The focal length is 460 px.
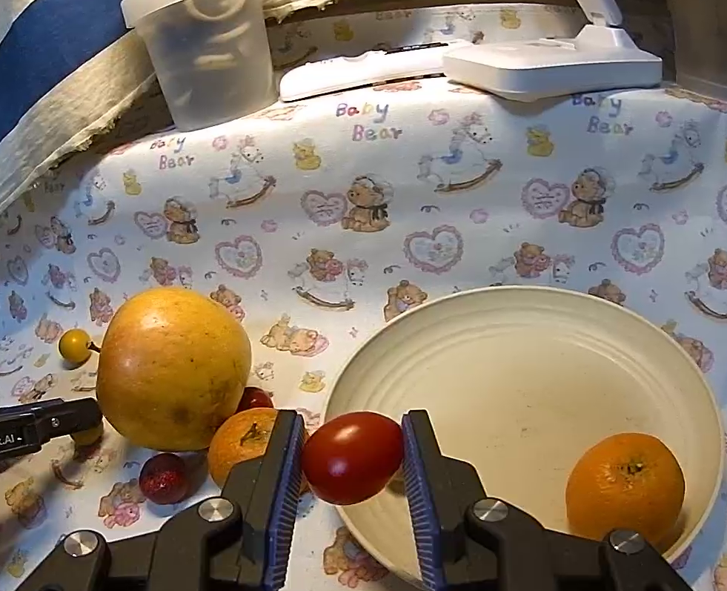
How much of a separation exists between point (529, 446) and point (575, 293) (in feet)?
0.344

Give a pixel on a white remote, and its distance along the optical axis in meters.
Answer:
(359, 65), 0.274 meters

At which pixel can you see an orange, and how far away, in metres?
[625, 485], 0.133 metres

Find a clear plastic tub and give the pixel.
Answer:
[203, 43]

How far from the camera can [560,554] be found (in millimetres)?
67

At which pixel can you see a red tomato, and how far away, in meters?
(356, 457), 0.112 meters

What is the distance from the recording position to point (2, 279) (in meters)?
0.367

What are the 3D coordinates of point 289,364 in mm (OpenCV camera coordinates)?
(-48, 44, 288)

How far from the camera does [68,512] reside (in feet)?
0.646

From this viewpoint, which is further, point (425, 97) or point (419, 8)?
point (419, 8)

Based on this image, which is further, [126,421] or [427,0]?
[427,0]

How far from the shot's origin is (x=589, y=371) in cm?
22.6

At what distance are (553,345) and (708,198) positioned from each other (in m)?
0.139

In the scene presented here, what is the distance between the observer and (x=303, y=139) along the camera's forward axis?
0.823ft

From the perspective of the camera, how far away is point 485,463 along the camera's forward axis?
196mm

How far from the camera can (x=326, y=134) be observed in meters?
0.248

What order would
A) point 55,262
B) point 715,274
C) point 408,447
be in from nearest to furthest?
point 408,447, point 715,274, point 55,262

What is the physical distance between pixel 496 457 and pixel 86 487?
0.747ft

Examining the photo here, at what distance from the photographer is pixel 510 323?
264 millimetres

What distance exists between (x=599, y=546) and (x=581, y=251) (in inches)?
8.77

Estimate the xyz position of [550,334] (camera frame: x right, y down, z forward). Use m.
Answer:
(0.111, 0.022, 0.252)

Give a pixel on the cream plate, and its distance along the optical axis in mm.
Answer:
[530, 317], 262 mm
